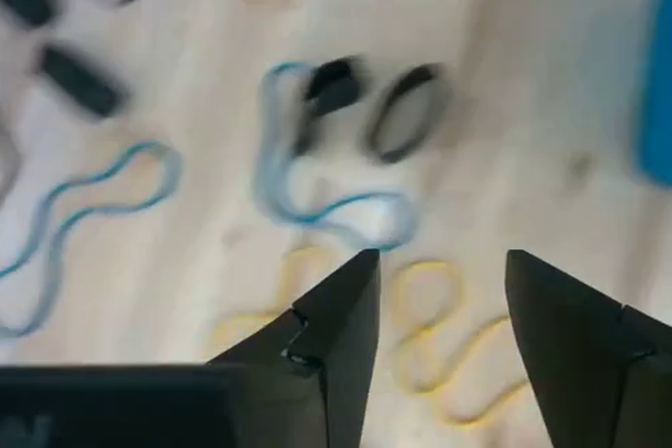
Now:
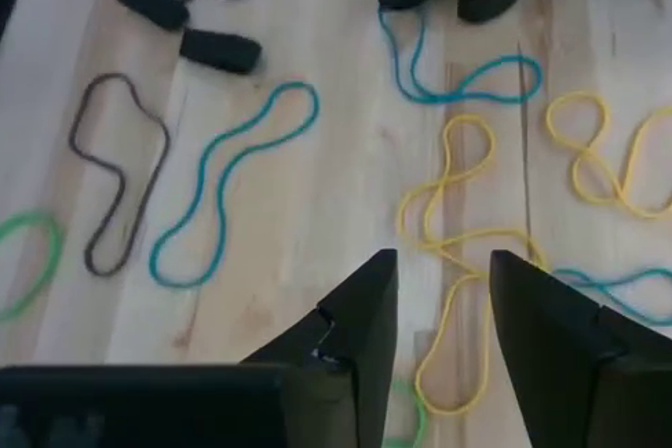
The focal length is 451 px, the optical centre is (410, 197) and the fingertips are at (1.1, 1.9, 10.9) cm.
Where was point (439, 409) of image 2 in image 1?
out of view
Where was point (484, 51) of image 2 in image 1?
[366, 177]
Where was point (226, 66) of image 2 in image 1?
[84, 99]
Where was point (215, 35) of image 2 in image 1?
[80, 60]
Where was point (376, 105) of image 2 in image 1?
[231, 204]
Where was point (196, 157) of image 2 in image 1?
[39, 199]
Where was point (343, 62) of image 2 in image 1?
[212, 138]
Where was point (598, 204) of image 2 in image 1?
[413, 392]
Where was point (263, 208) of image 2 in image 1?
[94, 279]
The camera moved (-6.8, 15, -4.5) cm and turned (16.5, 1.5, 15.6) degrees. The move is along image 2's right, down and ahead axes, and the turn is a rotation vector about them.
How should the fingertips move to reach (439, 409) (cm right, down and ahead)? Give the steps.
Same point in image 1: out of view, so can't triangulate
Depth: about 21.0 cm
Right of the camera = (x - centre x) * depth / focal length = (439 - 410) * 21.0 / 451 = 1.4 cm
Down from the camera = (y - centre y) * depth / focal length = (409 - 197) * 21.0 / 451 = 9.9 cm
From the fingertips = (right, down, depth) - fingertips = (1.4, 9.9, 21.0) - (1.1, 1.9, 10.9) = (0.3, 8.0, 10.1) cm
Between the fingers? no
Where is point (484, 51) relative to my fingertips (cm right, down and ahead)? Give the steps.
Same point in image 1: (366, 177)
Lens distortion: small
With the camera's turn undone = (366, 177) rotated by (-16.5, -1.5, -15.6) degrees = (367, 323)
Parallax in y = 323 - 51 = 272 px
Pixels from centre = 323 - 197 = 126 px
Depth = (focal length * move down - pixels from centre * move ahead) / parallax = (451 * 15 - 126 * (-4.5)) / 272 = (6765 - (-567)) / 272 = 7332 / 272 = 27.0 cm
Right of the camera = (x - centre x) * depth / focal length = (484 - 410) * 27.0 / 451 = 4.4 cm
Down from the camera = (y - centre y) * depth / focal length = (51 - 197) * 27.0 / 451 = -8.7 cm
From the fingertips = (right, down, depth) - fingertips = (4.4, -8.7, 27.0) - (1.1, 1.9, 10.9) = (3.3, -10.6, 16.1) cm
Between the fingers? no
